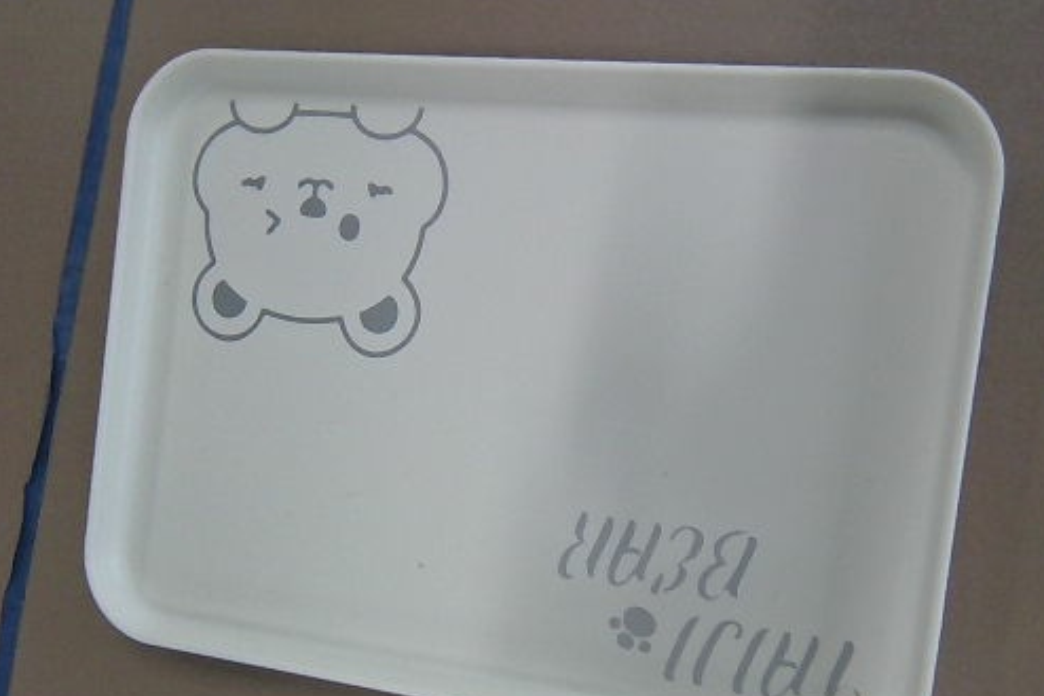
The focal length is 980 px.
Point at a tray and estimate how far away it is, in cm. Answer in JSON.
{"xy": [535, 388], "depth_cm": 34.1}
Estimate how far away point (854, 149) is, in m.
0.31
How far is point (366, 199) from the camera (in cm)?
35.5
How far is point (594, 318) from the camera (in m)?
0.34
